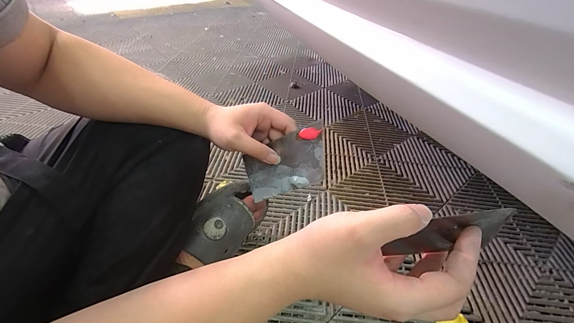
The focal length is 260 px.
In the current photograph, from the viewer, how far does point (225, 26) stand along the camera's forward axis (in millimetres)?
1650

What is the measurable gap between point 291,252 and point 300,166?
15.8 cm

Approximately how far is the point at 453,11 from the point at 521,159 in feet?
0.364

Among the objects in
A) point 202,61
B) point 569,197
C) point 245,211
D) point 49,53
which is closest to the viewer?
point 569,197

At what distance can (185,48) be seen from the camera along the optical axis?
4.414ft

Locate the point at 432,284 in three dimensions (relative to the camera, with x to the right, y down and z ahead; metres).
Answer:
(0.101, 0.086, 0.182)

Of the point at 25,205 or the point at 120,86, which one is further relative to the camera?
the point at 120,86

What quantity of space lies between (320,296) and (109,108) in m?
0.355

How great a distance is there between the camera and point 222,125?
1.140 ft

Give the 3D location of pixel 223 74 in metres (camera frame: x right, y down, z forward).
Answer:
(-0.288, -0.389, 1.167)

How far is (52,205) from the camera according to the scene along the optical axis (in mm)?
307

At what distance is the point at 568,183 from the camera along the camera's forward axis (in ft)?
0.488

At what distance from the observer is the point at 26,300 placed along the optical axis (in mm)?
270

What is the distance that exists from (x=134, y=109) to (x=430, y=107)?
0.359 m

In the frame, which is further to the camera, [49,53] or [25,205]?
[49,53]

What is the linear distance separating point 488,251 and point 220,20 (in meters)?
1.859

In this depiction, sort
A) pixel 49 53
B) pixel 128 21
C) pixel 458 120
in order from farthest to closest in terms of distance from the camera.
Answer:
pixel 128 21 → pixel 49 53 → pixel 458 120

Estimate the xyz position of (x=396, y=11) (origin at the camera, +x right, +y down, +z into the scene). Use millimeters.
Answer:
(103, -141, 244)

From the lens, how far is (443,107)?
21.1cm

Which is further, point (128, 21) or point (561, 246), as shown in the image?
point (128, 21)

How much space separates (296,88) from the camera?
107.4 centimetres

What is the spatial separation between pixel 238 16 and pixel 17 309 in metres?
1.974

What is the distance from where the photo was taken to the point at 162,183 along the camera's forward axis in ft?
1.225
